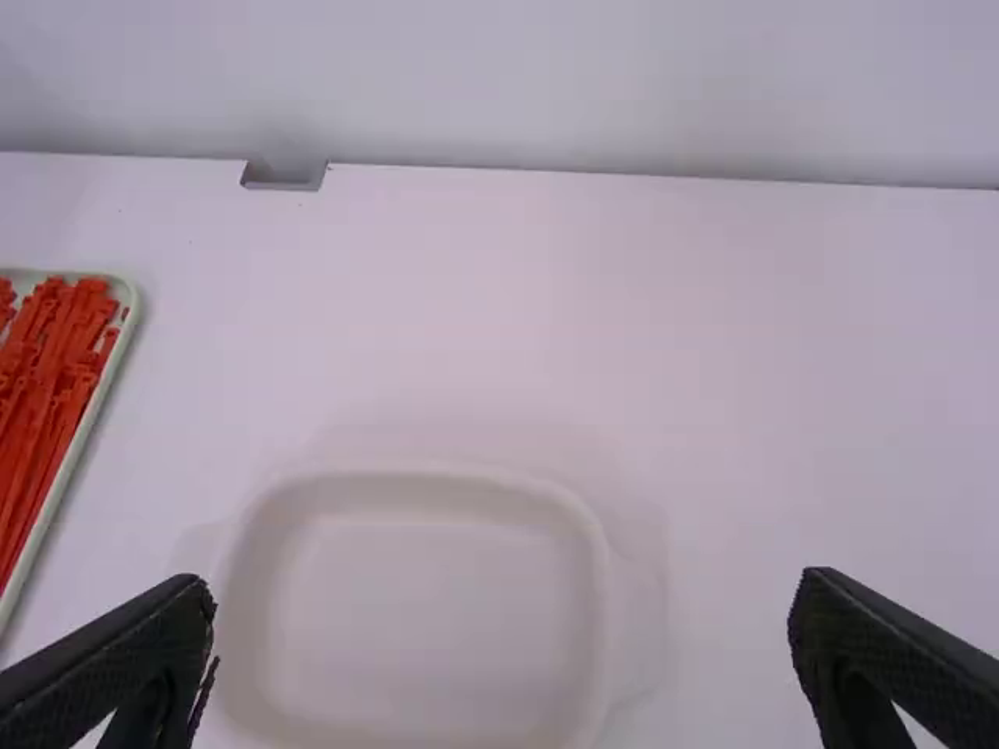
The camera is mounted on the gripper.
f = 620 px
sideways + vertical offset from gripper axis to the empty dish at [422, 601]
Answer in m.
left 0.043 / down 0.171

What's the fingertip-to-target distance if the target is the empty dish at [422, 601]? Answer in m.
0.243

